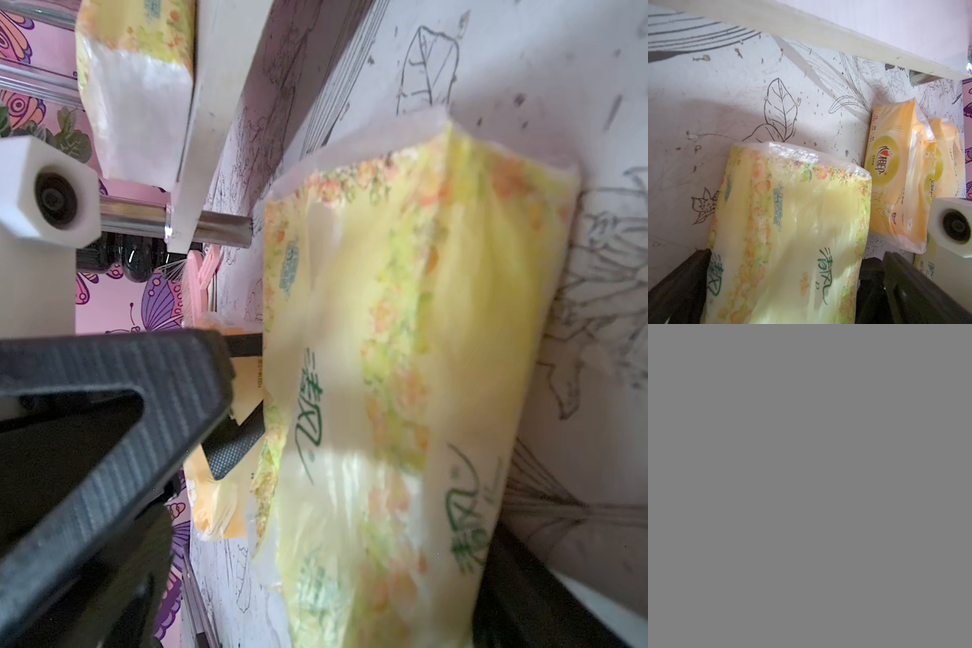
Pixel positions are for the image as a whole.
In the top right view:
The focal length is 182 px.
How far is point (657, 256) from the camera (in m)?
0.09
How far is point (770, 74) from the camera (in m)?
0.13
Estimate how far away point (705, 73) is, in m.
0.10
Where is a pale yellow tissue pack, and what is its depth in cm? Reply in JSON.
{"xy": [791, 210], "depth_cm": 8.8}
